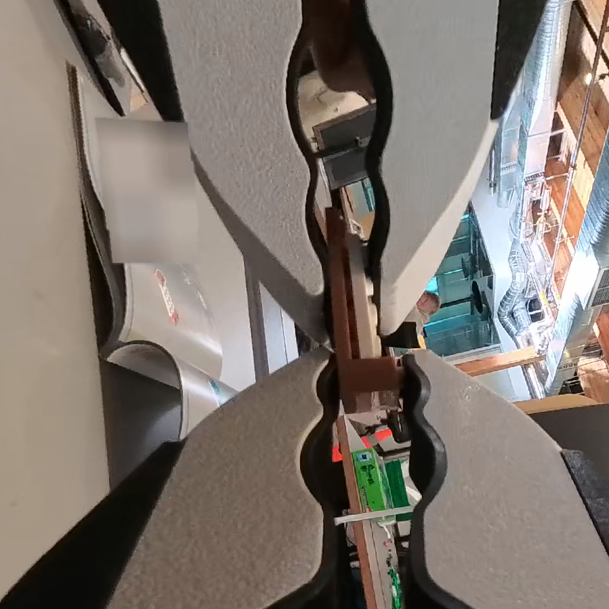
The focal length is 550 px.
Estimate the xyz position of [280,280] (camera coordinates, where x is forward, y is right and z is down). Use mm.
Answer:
(131, -4, -4)

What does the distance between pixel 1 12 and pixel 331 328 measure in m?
0.288

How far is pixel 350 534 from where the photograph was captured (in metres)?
1.824

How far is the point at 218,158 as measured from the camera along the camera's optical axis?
0.398ft

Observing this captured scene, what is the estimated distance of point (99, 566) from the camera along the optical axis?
0.072 meters

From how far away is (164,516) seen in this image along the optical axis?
80 mm

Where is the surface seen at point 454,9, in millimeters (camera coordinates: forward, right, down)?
(112, 30, -55)

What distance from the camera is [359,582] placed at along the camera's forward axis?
174.0 cm

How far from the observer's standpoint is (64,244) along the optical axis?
12.19 inches

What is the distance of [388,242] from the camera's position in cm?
12.4

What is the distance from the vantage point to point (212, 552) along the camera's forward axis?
7.3 centimetres

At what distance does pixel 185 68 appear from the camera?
0.384ft

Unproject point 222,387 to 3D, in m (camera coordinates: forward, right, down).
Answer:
(0.353, -0.049, 0.057)
